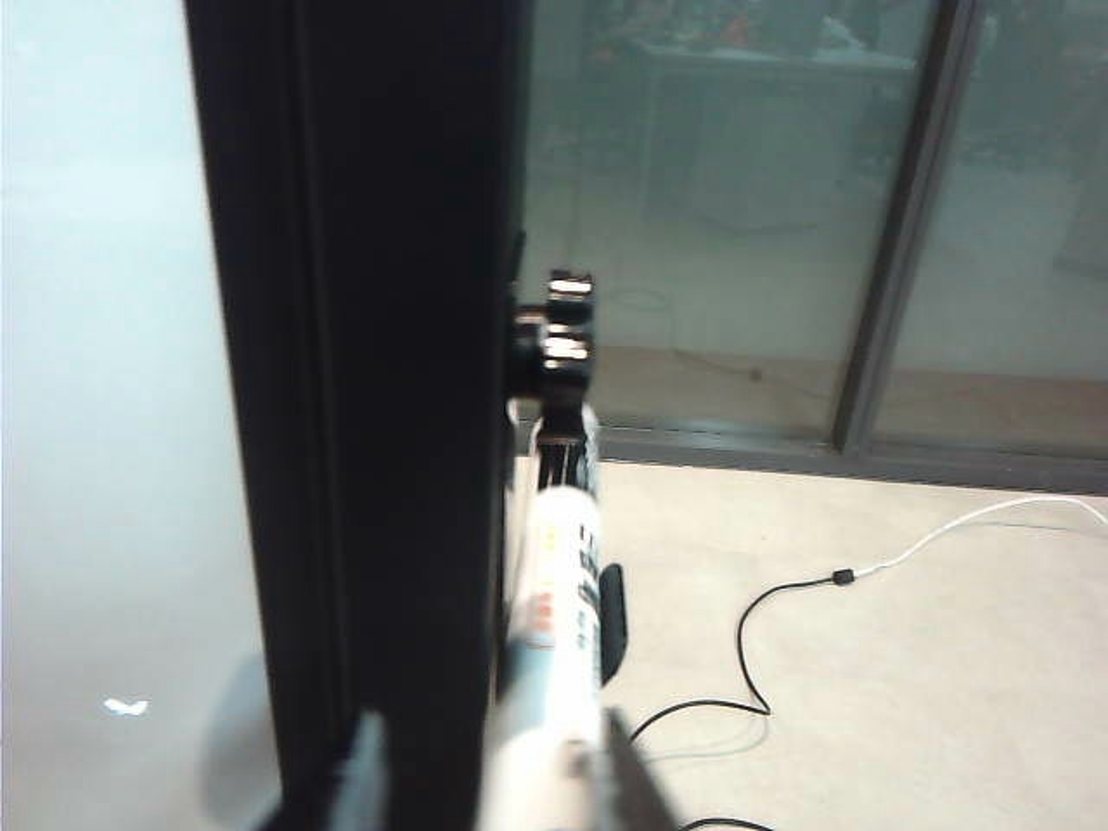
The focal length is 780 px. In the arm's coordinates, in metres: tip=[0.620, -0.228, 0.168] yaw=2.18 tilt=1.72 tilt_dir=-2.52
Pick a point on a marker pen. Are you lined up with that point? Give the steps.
Marker pen: at (551, 589)
Going straight down, the gripper lands at: (488, 768)
Offset right in the picture ≈ 0.007 m
Offset up in the picture ≈ 0.027 m
Picture right, in the arm's axes = (cos(yaw), sin(yaw)) = (cos(2.18), sin(2.18)) = (-0.572, 0.820)
Picture up, in the arm's axes = (-sin(yaw), cos(yaw)) = (-0.820, -0.572)
Move = offset right × picture right + offset up × picture up = 0.007 × (-0.572, 0.820) + 0.027 × (-0.820, -0.572) = (-0.026, -0.010) m
Goal = tip + move = (0.620, -0.228) + (-0.026, -0.010) = (0.594, -0.238) m
Distance to move = √((-0.026)² + (-0.010)²) = 0.028 m
Lined up (within 0.02 m)? 0.028 ≥ 0.02, so no
